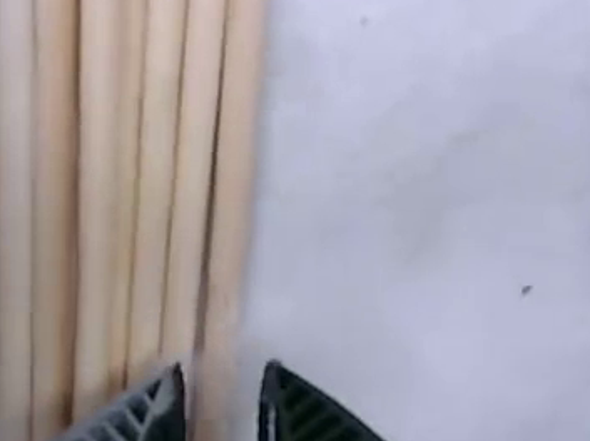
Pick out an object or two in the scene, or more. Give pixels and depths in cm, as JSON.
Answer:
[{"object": "loose chopsticks", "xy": [112, 109], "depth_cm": 12.2}]

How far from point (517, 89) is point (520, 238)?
25mm

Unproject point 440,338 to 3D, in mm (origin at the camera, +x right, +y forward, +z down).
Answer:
(26, 136, 21)

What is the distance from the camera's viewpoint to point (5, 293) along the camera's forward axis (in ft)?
0.428

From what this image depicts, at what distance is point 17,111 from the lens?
12.2cm

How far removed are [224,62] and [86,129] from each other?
0.025 m

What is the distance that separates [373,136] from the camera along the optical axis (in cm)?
12.6

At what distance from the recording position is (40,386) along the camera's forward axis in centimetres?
13.7

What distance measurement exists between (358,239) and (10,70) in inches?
2.52

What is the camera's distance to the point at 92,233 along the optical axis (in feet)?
0.420

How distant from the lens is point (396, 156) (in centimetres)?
12.7

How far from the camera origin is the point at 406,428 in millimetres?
141

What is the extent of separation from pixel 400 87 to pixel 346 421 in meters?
0.053

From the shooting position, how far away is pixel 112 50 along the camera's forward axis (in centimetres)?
11.9

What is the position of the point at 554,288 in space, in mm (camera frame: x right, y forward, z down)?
(44, 133, 12)
